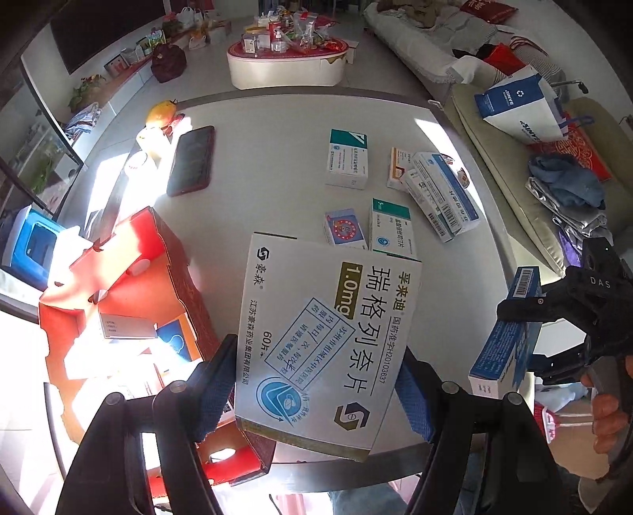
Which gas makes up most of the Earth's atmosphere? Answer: Nitrogen
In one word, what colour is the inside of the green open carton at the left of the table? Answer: Orange
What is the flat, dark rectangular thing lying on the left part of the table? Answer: A phone
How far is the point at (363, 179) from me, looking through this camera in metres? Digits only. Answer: 0.274
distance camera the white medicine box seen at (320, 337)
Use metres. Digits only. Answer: 0.092
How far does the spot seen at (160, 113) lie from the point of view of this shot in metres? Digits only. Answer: 0.294
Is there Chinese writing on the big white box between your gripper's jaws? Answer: Yes, there is.
